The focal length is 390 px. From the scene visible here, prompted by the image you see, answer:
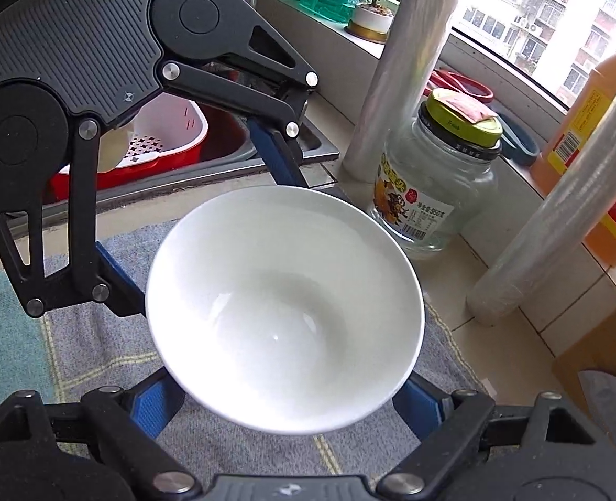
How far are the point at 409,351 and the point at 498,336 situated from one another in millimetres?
264

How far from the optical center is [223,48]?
0.14m

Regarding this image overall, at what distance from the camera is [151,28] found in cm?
12.4

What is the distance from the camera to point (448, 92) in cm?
32.1

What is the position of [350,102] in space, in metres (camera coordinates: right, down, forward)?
(0.062, -0.212, 0.528)

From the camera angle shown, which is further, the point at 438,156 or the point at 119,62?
the point at 438,156

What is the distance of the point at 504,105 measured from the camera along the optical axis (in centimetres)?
44.1

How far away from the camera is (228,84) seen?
0.488 feet

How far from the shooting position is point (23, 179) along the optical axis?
0.11m

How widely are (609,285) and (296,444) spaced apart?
0.31 m

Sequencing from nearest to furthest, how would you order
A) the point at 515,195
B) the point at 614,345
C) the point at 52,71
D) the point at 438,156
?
the point at 52,71
the point at 614,345
the point at 438,156
the point at 515,195

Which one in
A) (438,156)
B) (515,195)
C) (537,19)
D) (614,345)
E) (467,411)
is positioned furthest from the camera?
(537,19)

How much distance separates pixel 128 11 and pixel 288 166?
3.79 inches

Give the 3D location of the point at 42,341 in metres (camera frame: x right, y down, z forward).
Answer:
(-0.194, 0.064, 0.231)

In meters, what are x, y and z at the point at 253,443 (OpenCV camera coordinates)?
(-0.035, 0.124, 0.228)

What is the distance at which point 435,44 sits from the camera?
0.32 meters

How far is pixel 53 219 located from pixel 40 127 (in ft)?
0.79

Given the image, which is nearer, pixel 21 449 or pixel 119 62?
pixel 21 449

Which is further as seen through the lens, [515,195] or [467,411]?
[515,195]

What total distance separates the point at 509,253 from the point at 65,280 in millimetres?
329

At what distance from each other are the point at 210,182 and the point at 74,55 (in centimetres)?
27.4

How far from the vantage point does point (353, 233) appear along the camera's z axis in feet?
0.56

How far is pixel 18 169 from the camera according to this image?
105 mm
